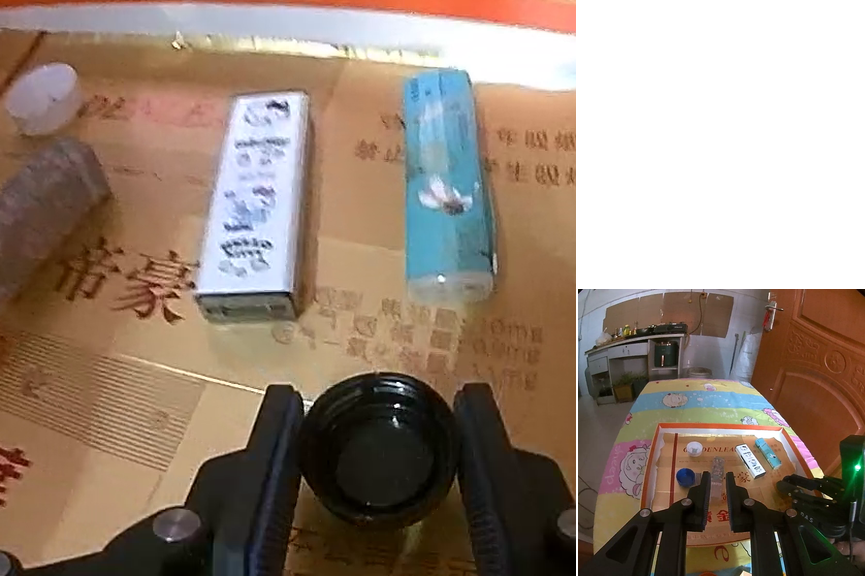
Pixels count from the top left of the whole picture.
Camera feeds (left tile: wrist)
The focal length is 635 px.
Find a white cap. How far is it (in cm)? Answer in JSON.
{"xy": [46, 98], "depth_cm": 21.1}
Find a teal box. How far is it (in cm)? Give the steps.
Location: (446, 185)
Edges: (403, 187), (486, 186)
Size in pixels = sqrt((486 - 403)^2 + (187 - 186)^2) = 83 px
Actual size: about 2.3 cm
Depth = focal length * actual size / size in pixels = 635 * 2.3 / 83 = 17.6 cm
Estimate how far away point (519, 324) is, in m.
0.155
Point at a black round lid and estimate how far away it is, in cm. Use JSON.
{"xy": [379, 465], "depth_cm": 11.3}
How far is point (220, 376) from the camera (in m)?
0.150
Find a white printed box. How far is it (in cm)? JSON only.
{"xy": [257, 206], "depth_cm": 16.8}
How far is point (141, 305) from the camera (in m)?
0.164
